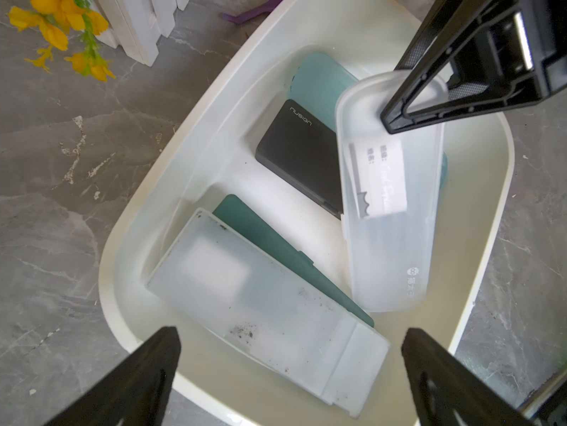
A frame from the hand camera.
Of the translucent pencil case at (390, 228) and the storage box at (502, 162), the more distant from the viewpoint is the storage box.
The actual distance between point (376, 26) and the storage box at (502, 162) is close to 19.1 centimetres.
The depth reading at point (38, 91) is 22.0 centimetres.
